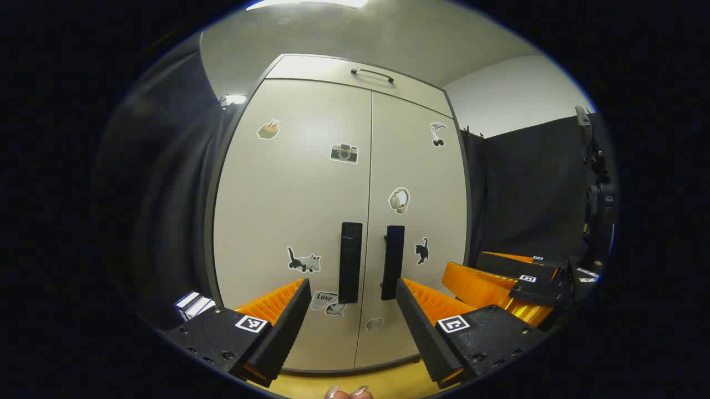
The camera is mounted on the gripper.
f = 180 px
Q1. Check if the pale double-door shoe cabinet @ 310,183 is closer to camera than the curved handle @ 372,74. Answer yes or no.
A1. yes

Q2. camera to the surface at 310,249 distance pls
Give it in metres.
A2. about 0.260 metres

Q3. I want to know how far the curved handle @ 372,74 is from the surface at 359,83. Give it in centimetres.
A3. about 7.5 centimetres

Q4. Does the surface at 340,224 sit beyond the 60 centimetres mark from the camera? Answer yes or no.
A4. no

